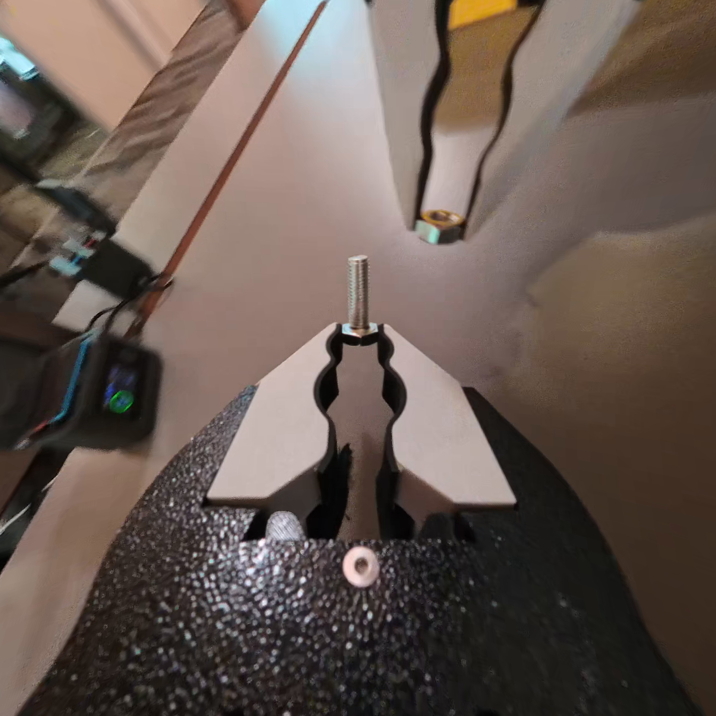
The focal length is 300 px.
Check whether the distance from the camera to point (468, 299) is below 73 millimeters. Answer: no
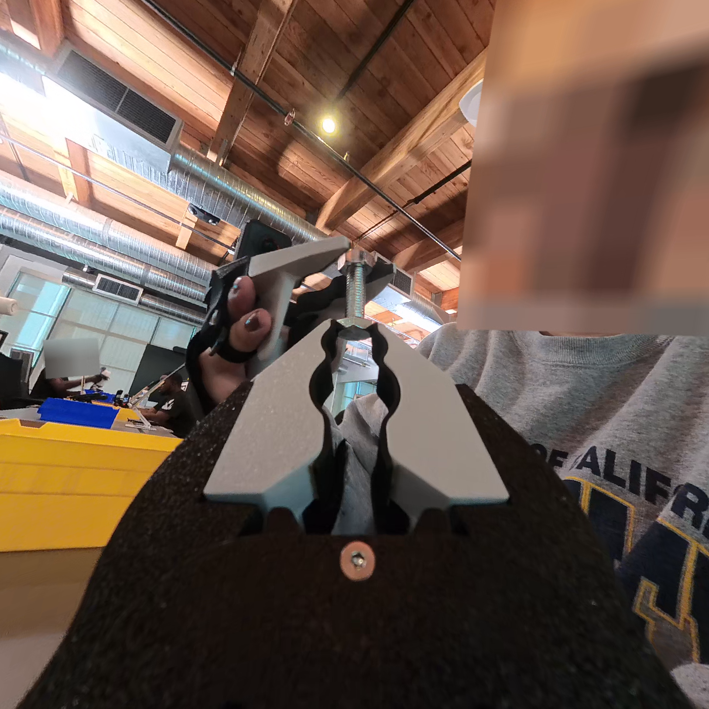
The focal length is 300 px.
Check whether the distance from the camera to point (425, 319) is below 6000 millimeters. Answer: yes
